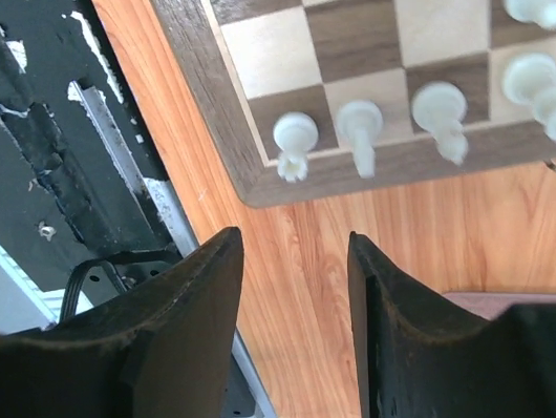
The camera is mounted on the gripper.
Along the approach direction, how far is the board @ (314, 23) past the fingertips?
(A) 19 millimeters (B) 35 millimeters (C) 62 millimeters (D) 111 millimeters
C
